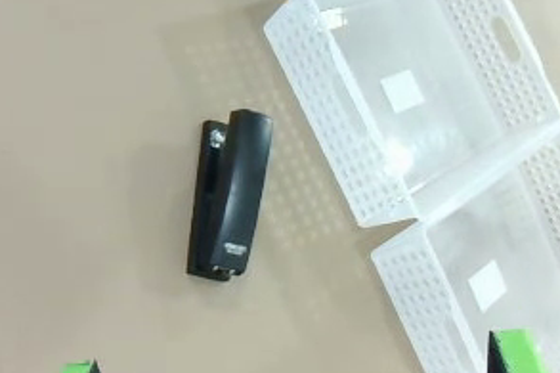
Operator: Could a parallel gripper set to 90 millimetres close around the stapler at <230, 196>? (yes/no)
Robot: yes
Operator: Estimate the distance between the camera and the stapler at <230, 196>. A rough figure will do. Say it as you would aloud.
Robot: four hundred sixty-one millimetres
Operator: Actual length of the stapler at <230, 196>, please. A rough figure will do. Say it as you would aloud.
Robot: one hundred seventeen millimetres
